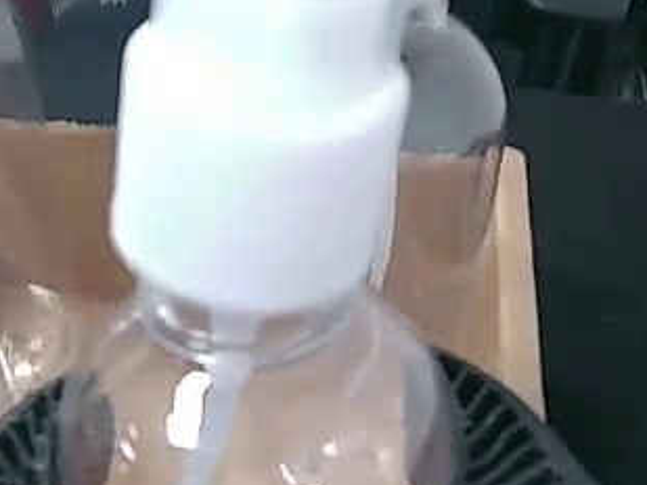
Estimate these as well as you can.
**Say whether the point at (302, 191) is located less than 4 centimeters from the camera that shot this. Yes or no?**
no

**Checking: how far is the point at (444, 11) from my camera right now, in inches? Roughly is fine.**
The depth is 6 inches.

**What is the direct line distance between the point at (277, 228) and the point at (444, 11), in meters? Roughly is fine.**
Roughly 0.08 meters.

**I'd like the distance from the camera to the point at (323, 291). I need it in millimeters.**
That's 85 millimeters.

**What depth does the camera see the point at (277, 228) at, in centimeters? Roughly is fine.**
Close to 8 centimeters.

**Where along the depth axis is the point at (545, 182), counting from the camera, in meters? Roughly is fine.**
Maybe 0.29 meters.

